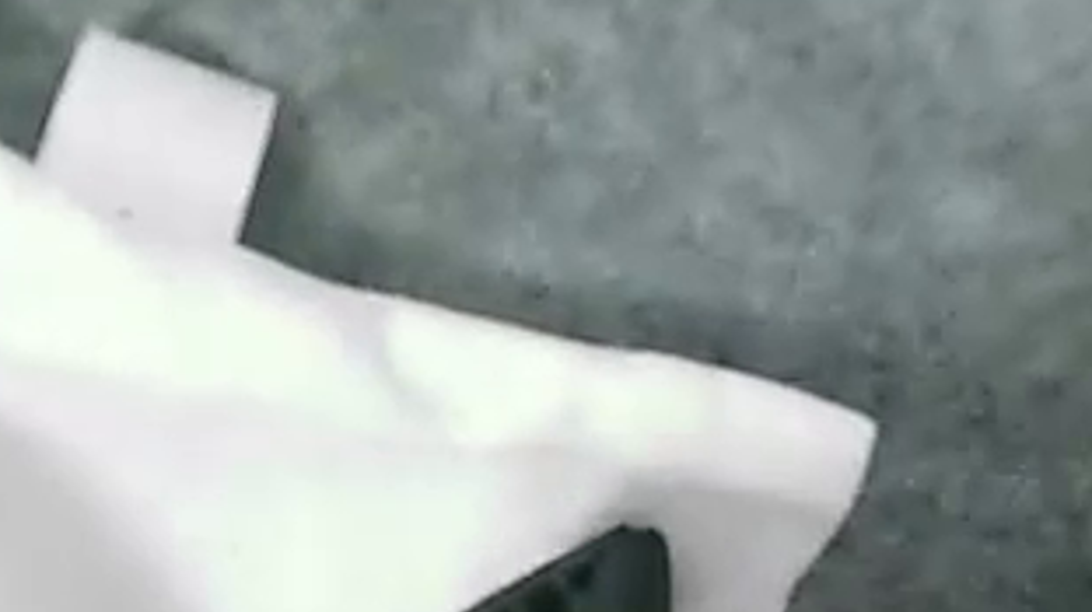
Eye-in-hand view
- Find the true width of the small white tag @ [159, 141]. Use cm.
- About 1.5 cm across.
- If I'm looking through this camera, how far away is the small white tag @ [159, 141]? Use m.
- Its depth is about 0.113 m.
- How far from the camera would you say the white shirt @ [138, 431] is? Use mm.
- Roughly 113 mm from the viewpoint.
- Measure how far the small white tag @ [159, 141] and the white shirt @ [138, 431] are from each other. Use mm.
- roughly 21 mm
